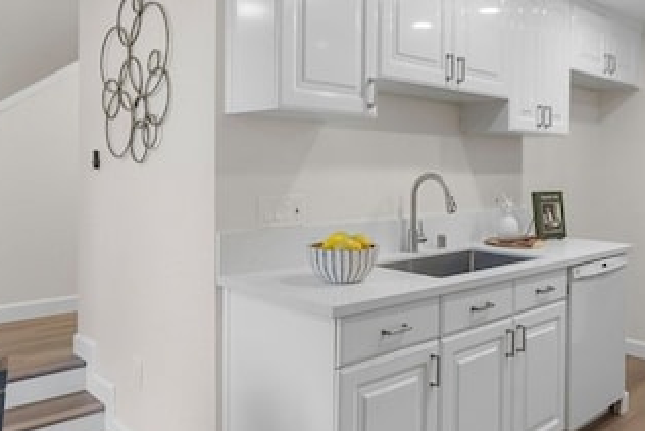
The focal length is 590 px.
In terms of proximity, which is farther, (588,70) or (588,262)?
(588,70)

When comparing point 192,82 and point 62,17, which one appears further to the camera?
point 62,17

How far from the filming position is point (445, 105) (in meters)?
3.01

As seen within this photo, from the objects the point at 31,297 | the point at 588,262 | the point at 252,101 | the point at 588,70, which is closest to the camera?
the point at 252,101

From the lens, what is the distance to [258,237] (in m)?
2.31

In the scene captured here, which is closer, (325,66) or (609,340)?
(325,66)

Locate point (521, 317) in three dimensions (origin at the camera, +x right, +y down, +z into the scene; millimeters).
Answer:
(826, 417, 2397)

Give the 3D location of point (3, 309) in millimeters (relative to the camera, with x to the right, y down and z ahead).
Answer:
(-2036, 590, 4196)

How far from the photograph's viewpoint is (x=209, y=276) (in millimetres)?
2266

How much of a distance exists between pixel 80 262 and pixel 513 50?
2509 mm

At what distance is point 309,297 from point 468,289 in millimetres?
630

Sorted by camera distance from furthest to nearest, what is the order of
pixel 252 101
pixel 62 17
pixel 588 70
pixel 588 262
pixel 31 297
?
pixel 62 17, pixel 31 297, pixel 588 70, pixel 588 262, pixel 252 101

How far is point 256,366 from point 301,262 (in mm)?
477

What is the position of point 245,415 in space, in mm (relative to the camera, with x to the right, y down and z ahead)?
(-253, 693, 2184)

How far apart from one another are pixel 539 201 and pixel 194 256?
2006mm

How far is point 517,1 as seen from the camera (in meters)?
2.83

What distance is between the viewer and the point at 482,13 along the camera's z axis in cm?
264

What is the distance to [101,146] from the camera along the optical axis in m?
3.11

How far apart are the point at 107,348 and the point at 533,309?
6.65 feet

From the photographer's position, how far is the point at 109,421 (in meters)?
3.05

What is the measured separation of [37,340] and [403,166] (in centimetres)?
243

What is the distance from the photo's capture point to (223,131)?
2.20m

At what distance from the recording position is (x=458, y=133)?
3.08m
